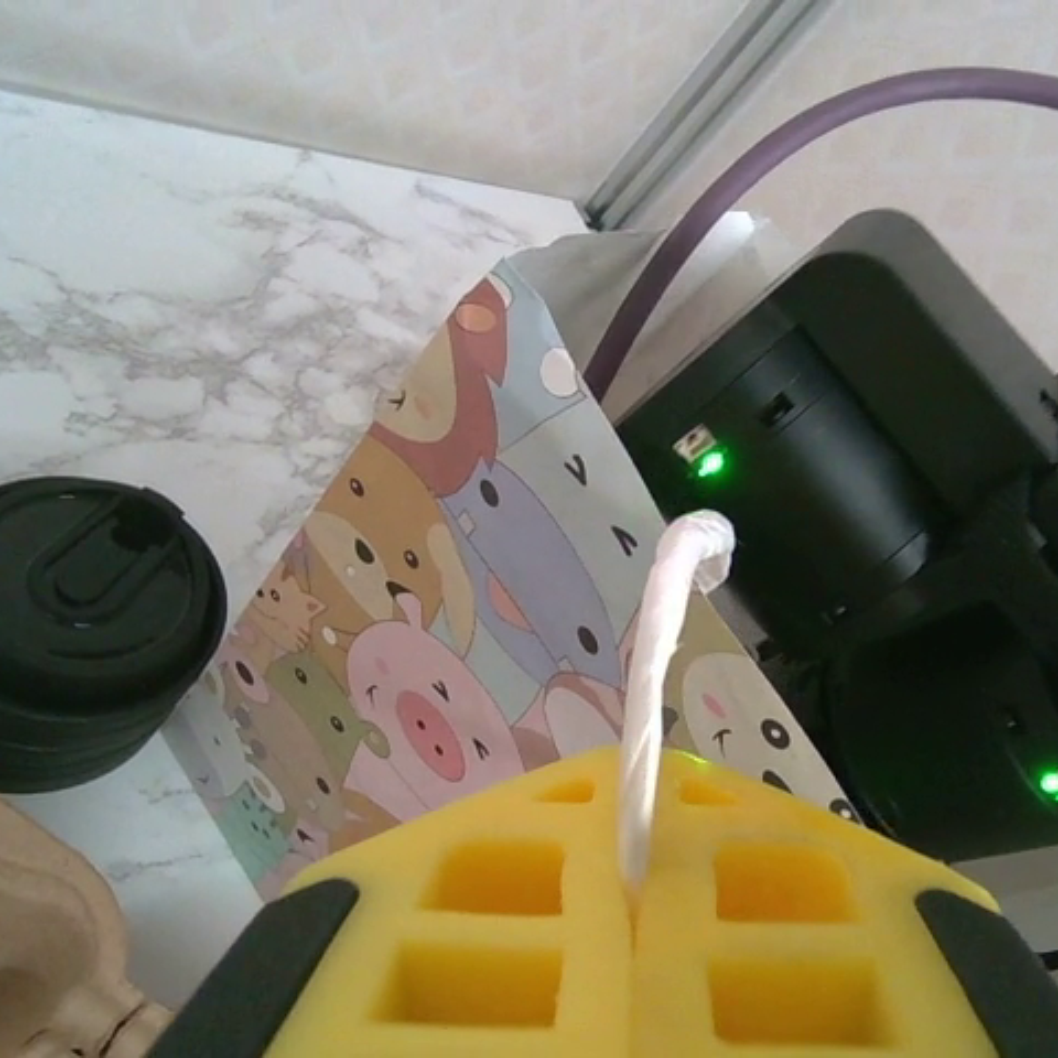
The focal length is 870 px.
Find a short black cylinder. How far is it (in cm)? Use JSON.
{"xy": [65, 629], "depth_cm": 25.6}
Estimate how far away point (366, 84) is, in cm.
56.1
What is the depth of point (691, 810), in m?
0.077
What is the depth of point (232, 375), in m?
0.431
